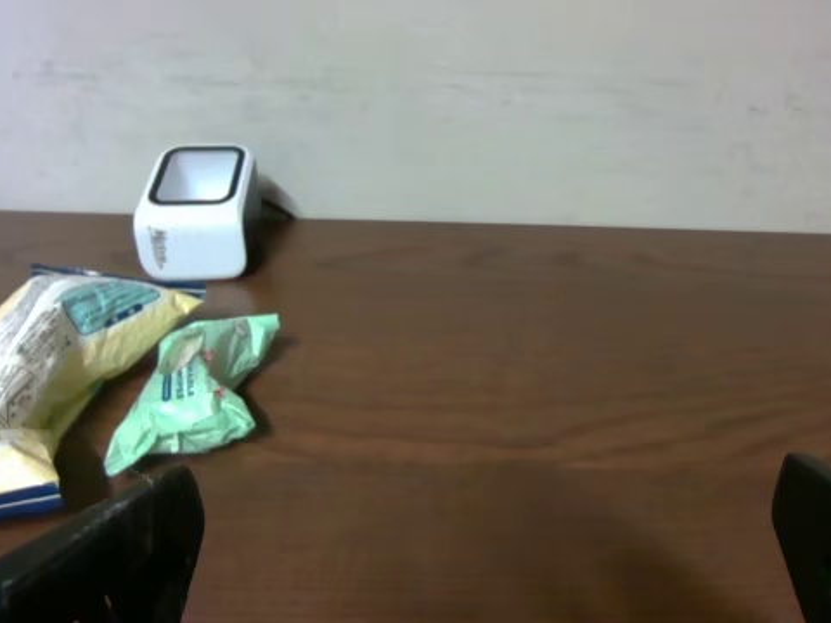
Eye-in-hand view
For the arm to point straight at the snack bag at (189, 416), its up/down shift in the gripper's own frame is 11 centimeters down.
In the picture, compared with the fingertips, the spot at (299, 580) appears lower.
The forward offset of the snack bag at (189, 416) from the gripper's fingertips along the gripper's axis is 18 centimeters.
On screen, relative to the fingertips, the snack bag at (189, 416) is higher.
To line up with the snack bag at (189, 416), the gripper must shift left.
